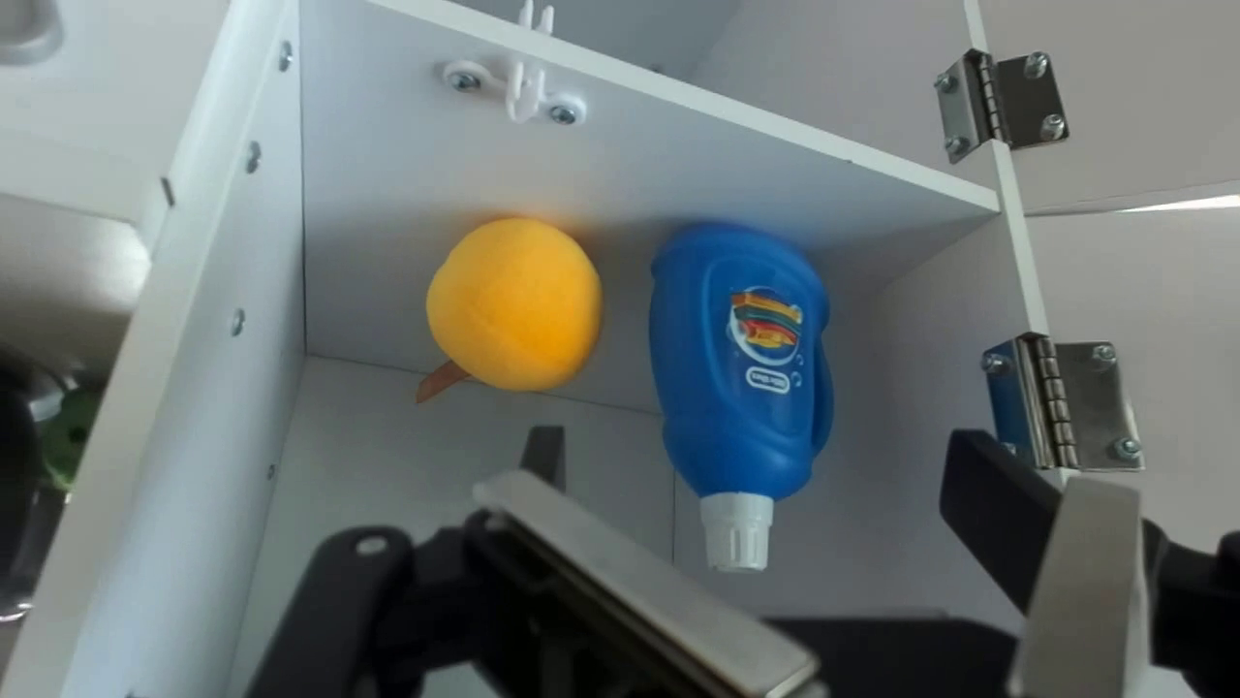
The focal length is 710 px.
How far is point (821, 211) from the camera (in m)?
0.263
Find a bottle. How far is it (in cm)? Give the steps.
Pixel: (742, 358)
Opposite edges: (734, 224), (749, 571)
Size in the image = √((749 - 734)² + (571 - 224)²) = 347 px
True size ≈ 12.4 cm
Depth = focal length × true size / size in the image = 710 × 12.4 / 347 = 25.4 cm
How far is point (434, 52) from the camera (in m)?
0.200
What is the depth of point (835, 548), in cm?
31.5
